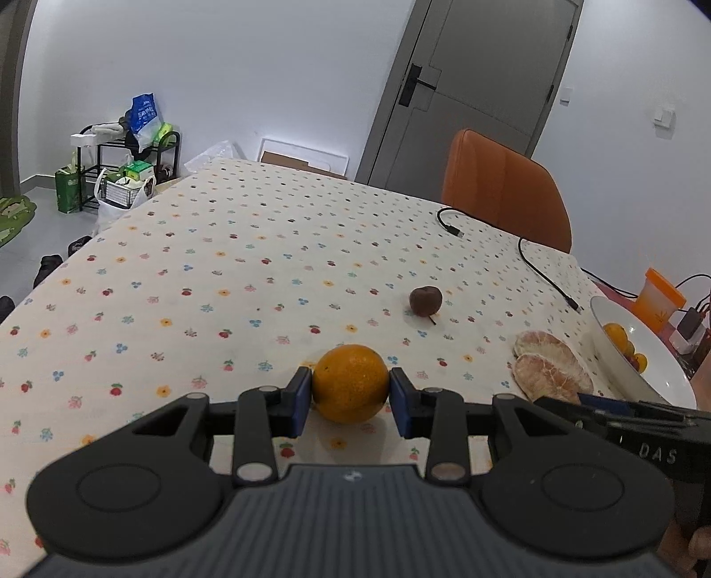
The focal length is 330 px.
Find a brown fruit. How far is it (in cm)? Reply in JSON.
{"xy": [425, 299], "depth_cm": 24.4}
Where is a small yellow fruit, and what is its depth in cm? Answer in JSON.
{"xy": [616, 332], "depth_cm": 26.6}
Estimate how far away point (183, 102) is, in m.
1.345
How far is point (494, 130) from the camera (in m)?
1.461
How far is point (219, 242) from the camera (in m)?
0.255
